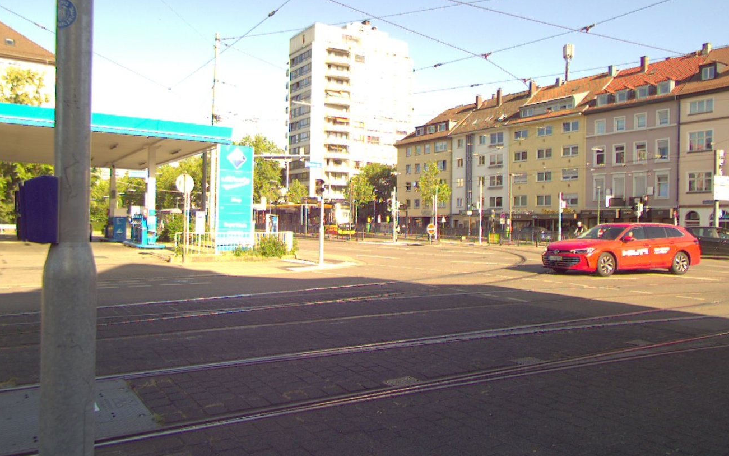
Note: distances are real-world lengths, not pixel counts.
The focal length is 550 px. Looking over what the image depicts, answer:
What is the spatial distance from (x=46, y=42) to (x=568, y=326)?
288 inches

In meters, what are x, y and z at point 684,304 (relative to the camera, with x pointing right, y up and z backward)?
(5.30, -1.23, -9.83)

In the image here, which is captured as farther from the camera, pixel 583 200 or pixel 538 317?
pixel 583 200

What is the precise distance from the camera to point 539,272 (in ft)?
50.1

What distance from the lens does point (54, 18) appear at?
1.45m

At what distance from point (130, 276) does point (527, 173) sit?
65.0 metres

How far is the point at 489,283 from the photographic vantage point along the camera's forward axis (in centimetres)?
1235

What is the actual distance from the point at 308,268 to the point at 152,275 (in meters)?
4.51

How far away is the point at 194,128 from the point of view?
74.6 ft

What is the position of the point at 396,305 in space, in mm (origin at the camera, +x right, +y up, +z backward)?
(481, -1172, -8742)

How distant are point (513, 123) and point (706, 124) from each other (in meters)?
22.6

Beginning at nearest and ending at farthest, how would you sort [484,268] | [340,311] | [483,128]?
[340,311] → [484,268] → [483,128]

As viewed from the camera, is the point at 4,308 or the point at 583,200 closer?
the point at 4,308

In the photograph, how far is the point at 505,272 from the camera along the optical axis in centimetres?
1525

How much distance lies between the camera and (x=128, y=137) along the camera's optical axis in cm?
2371

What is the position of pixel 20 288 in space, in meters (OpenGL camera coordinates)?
(-6.77, -1.15, -10.26)

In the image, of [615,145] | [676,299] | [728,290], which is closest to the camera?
[676,299]

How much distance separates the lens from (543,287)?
12053 millimetres

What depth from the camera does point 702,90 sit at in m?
56.1

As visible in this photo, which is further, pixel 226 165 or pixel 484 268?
pixel 226 165

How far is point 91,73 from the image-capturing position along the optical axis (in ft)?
5.01

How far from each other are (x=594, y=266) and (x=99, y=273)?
46.9 feet

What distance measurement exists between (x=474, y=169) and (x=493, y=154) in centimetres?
369
